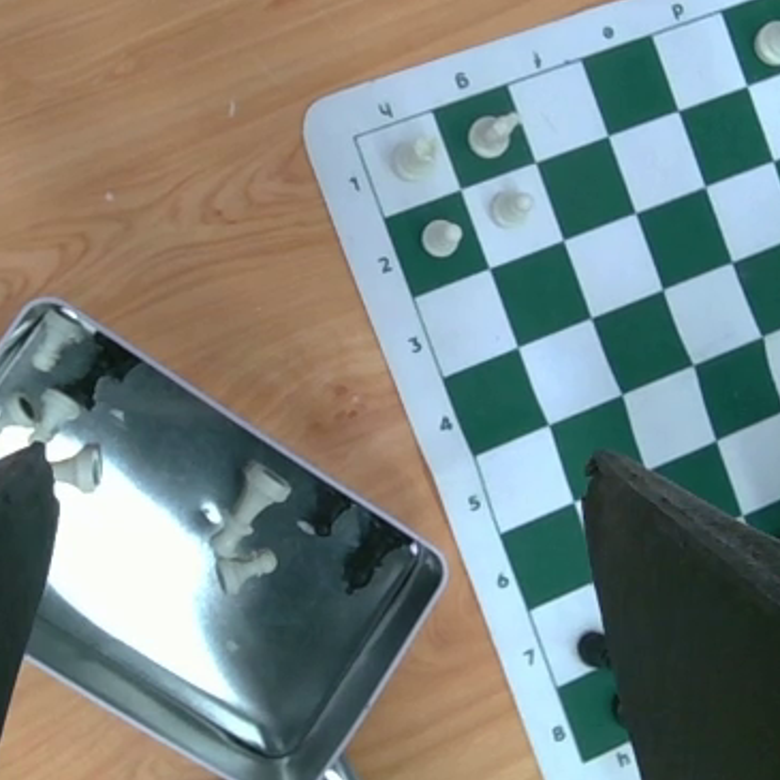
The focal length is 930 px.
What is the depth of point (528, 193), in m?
0.410
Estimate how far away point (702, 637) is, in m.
0.104
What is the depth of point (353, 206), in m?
0.401
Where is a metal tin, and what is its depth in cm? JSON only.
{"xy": [246, 674], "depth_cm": 39.1}
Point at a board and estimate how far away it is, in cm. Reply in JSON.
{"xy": [768, 310], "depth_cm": 42.7}
